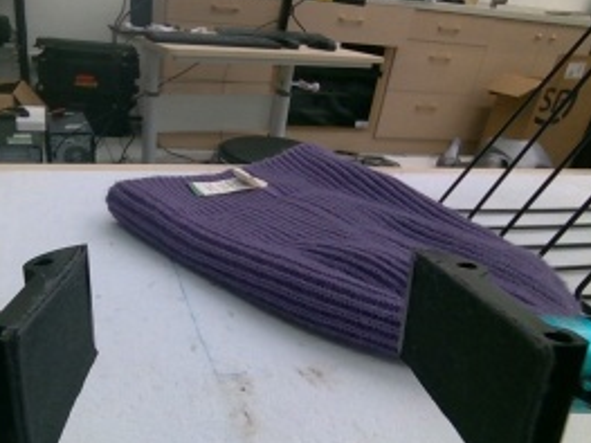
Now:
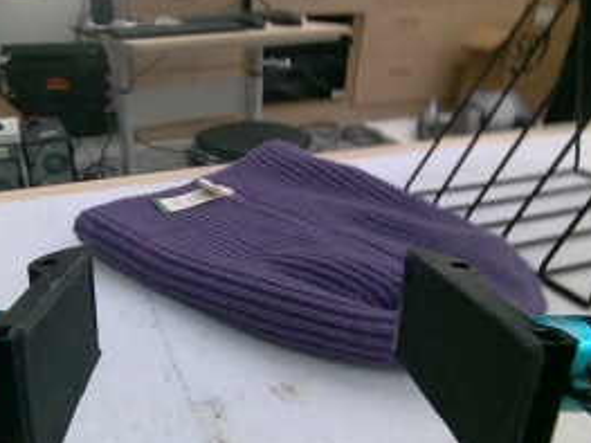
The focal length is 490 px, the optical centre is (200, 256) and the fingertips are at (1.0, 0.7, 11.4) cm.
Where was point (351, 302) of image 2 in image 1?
[388, 293]
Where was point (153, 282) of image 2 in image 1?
[183, 257]
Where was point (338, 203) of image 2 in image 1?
[372, 207]
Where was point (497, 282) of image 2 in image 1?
[535, 295]
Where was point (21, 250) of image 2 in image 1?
[49, 214]
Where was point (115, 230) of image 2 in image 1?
[149, 203]
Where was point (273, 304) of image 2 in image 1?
[307, 288]
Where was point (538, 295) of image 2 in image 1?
[575, 312]
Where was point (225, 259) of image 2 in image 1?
[259, 242]
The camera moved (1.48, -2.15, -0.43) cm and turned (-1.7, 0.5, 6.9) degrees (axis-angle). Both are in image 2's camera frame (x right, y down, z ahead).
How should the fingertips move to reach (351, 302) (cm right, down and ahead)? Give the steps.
Match in image 1: (388, 293)
Lens distortion: small
Corrected for the turn = (388, 293) rotated by (1.7, -0.5, -6.9) degrees = (385, 256)
Disparity in y = 256 - 302 = -46 px
Pixels from centre = 256 - 256 = 0 px
Depth = (focal length · move down - pixels from centre · move ahead) / disparity = (490 · (-2.15) - 0 · (-0.43)) / (-46) = (-1053.5 - 0) / (-46) = -1053.5 / (-46) = 22.9 cm
Right of the camera = (x - centre x) · depth / focal length = (351 - 200) · 22.9 / 490 = 7.1 cm
Down from the camera = (y - centre y) · depth / focal length = (302 - 256) · 22.9 / 490 = 2.1 cm
Offset = (right, down, depth) - fingertips = (7.1, 2.1, 22.9) - (1.0, 0.7, 11.4) = (6.1, 1.4, 11.5) cm
If I closed now, would that point be between the fingertips? no
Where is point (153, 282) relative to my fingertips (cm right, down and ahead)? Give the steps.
Match in image 1: (183, 257)
Lens distortion: small
Corrected for the turn = (183, 257) rotated by (1.7, -0.5, -6.9) degrees = (178, 245)
Disparity in y = 245 - 282 = -37 px
Pixels from centre = 245 - 256 = -11 px
Depth = (focal length · move down - pixels from centre · move ahead) / disparity = (490 · (-2.15) - (-11) · (-0.43)) / (-37) = (-1053.5 - 4.73) / (-37) = -1058.23 / (-37) = 28.6 cm
Right of the camera = (x - centre x) · depth / focal length = (153 - 200) · 28.6 / 490 = -2.7 cm
Down from the camera = (y - centre y) · depth / focal length = (282 - 256) · 28.6 / 490 = 1.5 cm
Offset = (right, down, depth) - fingertips = (-2.7, 1.5, 28.6) - (1.0, 0.7, 11.4) = (-3.7, 0.8, 17.2) cm
If I closed now, would that point be between the fingertips? no
